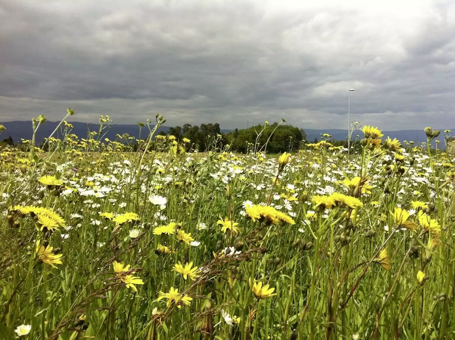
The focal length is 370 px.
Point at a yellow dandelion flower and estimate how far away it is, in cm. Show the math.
Location: (175, 298)
Opposite edges: (158, 293), (190, 301)
Size in the image = √((190 - 158)² + (301 - 293)²) = 33 px
True size ≈ 3.6 cm
Distance = focal length · true size / size in the image = 370 · 3.6 / 33 = 40.4 cm
